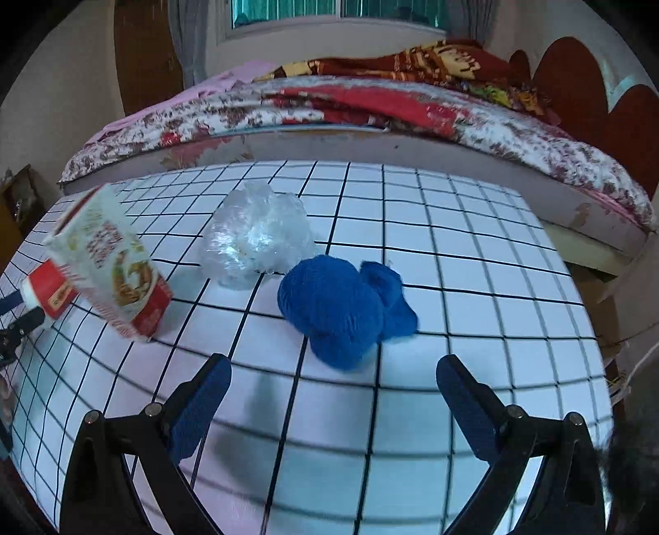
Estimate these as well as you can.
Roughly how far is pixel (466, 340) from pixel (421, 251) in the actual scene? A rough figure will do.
~85 mm
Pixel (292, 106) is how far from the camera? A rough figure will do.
~329 mm
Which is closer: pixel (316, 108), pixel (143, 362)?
pixel (143, 362)
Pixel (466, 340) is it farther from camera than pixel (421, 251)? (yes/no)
no
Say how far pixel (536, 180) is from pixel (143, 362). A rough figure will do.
~584 mm
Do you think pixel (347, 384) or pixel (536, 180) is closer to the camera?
pixel (347, 384)
